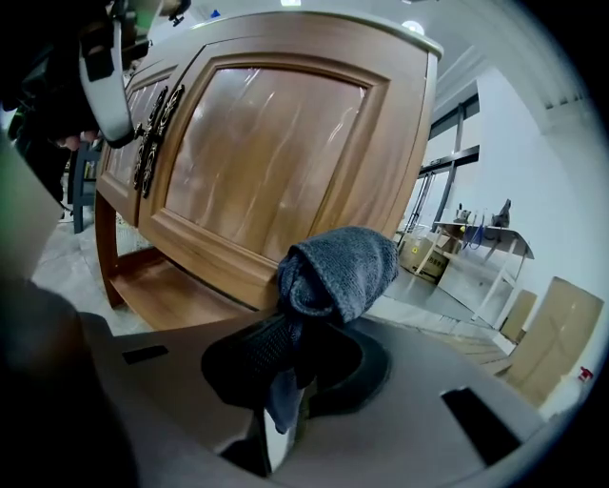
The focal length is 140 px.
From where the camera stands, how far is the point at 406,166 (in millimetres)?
89

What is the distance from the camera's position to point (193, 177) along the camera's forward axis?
11.6cm

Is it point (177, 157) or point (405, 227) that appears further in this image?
point (405, 227)

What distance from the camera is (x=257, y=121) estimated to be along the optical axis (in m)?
0.10

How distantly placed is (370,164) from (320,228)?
2.45 inches

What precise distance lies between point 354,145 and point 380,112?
3.8cm

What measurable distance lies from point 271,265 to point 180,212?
0.11 m

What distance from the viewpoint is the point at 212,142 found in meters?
0.12

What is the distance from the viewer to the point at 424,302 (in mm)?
648

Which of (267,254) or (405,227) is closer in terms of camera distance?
(267,254)

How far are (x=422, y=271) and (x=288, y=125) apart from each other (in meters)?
2.27

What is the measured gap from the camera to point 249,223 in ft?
0.39

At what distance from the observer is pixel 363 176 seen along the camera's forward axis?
98 millimetres

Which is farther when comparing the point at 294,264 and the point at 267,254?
the point at 267,254

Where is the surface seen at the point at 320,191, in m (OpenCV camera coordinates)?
(0.014, -0.037, 0.107)

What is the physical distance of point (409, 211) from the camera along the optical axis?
11.407ft

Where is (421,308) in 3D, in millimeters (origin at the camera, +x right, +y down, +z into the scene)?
(570, 333, 539)

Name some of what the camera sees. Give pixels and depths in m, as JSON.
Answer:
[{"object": "blue-grey cloth", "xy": [338, 271], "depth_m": 0.081}]
